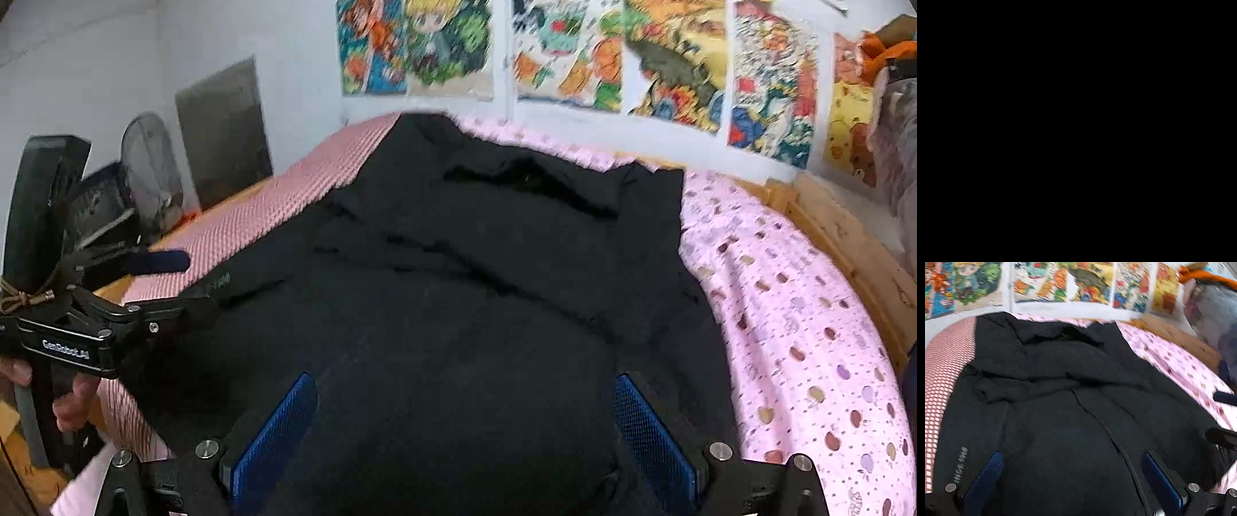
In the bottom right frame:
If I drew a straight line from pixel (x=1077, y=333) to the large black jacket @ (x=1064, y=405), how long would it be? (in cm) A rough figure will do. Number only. 26
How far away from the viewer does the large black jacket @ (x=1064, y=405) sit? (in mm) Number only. 256
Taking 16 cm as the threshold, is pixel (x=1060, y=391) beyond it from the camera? Yes
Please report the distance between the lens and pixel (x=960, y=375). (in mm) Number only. 275
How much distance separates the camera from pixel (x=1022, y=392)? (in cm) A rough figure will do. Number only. 28
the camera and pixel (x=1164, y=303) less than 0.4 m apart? No
